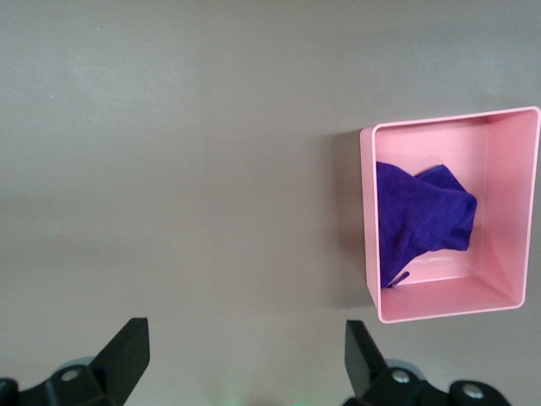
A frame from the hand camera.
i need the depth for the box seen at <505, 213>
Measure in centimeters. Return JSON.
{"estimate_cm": 56.2}
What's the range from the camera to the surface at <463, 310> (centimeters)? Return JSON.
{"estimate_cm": 54.4}
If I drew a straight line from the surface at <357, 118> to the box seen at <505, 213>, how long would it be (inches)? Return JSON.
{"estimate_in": 11.8}
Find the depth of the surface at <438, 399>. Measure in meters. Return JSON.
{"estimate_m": 0.100}
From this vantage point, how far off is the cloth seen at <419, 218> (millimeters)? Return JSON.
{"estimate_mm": 580}
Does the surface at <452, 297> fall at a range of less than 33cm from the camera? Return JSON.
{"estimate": false}
